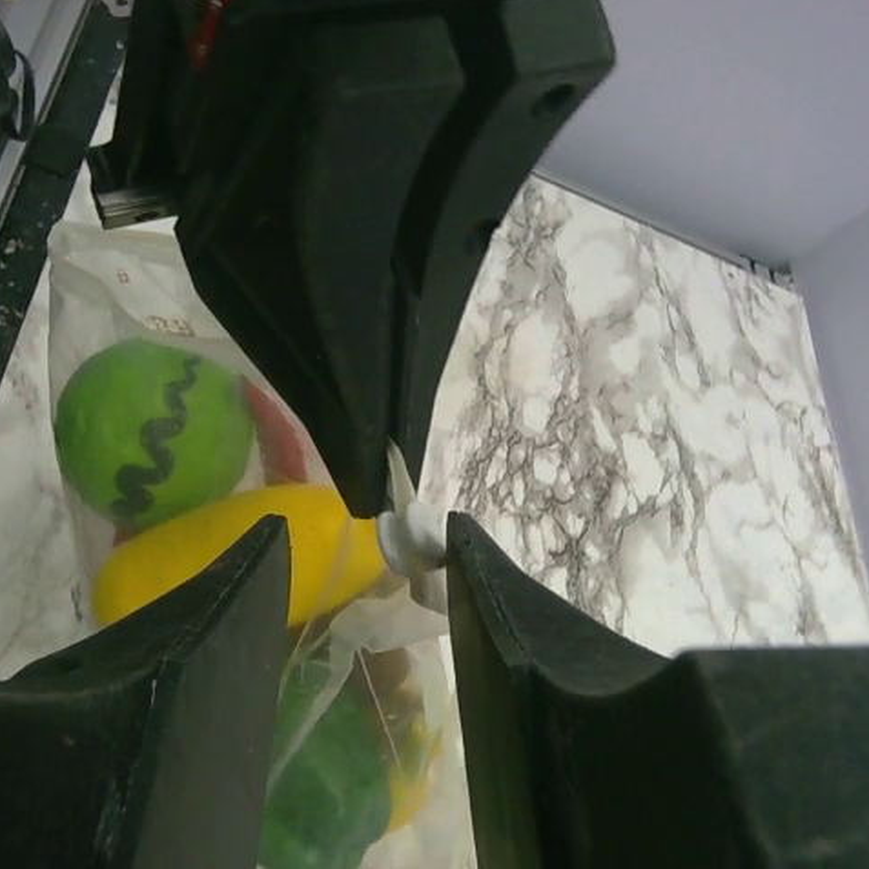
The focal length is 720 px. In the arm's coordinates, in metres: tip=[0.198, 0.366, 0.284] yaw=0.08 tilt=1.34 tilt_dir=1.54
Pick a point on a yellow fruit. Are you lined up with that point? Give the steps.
Yellow fruit: at (339, 563)
Spot straight below the gripper: (158, 675)
Gap right in the picture ≈ 0.044 m
Gap up in the picture ≈ 0.030 m
Picture right, in the arm's axes = (cos(yaw), sin(yaw)) = (cos(0.08), sin(0.08)) = (0.997, 0.080)
Picture up, in the arm's axes = (-sin(yaw), cos(yaw)) = (-0.080, 0.997)
Move = gap right · picture right + gap up · picture up = 0.044 · (0.997, 0.080) + 0.030 · (-0.080, 0.997) = (0.041, 0.033) m
Goal = tip + move = (0.198, 0.366) + (0.041, 0.033) = (0.239, 0.399) m
Distance to move = √(0.041² + 0.033²) = 0.053 m
Lined up (within 0.02 m)? 0.053 ≥ 0.02, so no
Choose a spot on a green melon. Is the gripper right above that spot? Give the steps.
Green melon: at (153, 423)
Spot straight below the gripper: (158, 675)
Gap right in the picture ≈ -0.034 m
Gap up in the picture ≈ 0.076 m
Picture right, in the arm's axes = (cos(yaw), sin(yaw)) = (cos(0.08), sin(0.08)) = (0.997, 0.080)
Picture up, in the arm's axes = (-sin(yaw), cos(yaw)) = (-0.080, 0.997)
Move = gap right · picture right + gap up · picture up = -0.034 · (0.997, 0.080) + 0.076 · (-0.080, 0.997) = (-0.040, 0.073) m
Goal = tip + move = (0.198, 0.366) + (-0.040, 0.073) = (0.158, 0.439) m
Distance to move = √((-0.040)² + 0.073²) = 0.083 m
Lined up (within 0.02 m)? 0.083 ≥ 0.02, so no
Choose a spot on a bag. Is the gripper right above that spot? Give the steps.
Bag: at (181, 449)
Spot straight below the gripper: (158, 675)
Gap right in the picture ≈ -0.022 m (measured in the arm's xy plane; from this camera angle, the point appears right of the landing spot)
Gap up in the picture ≈ 0.068 m
Picture right, in the arm's axes = (cos(yaw), sin(yaw)) = (cos(0.08), sin(0.08)) = (0.997, 0.080)
Picture up, in the arm's axes = (-sin(yaw), cos(yaw)) = (-0.080, 0.997)
Move = gap right · picture right + gap up · picture up = -0.022 · (0.997, 0.080) + 0.068 · (-0.080, 0.997) = (-0.027, 0.066) m
Goal = tip + move = (0.198, 0.366) + (-0.027, 0.066) = (0.171, 0.432) m
Distance to move = √((-0.027)² + 0.066²) = 0.071 m
Lined up (within 0.02 m)? 0.071 ≥ 0.02, so no
